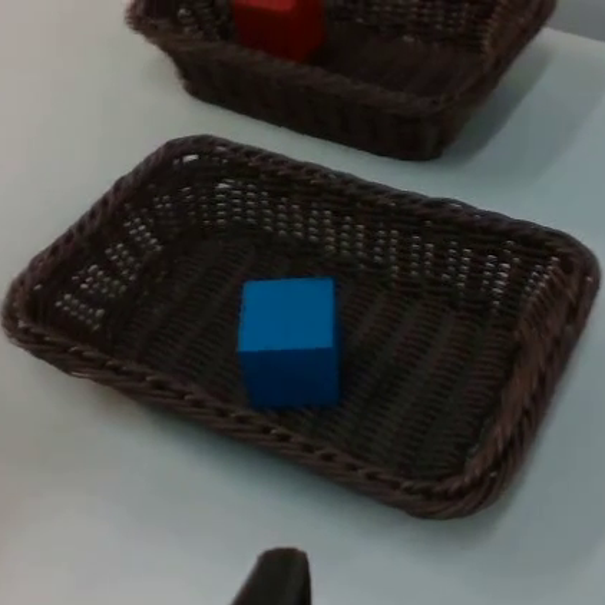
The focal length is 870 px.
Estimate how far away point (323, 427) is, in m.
0.47
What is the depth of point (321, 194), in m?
0.53
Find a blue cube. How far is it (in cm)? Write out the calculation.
Position in the image: (288, 343)
Opposite edges: (285, 278), (292, 407)
Apparent size = sqrt((292 - 285)**2 + (407 - 278)**2) = 129 px
True size ~ 7.0 cm
Distance from the camera = focal length * true size / apparent size = 870 * 7.0 / 129 = 47.2 cm
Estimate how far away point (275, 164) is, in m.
0.54
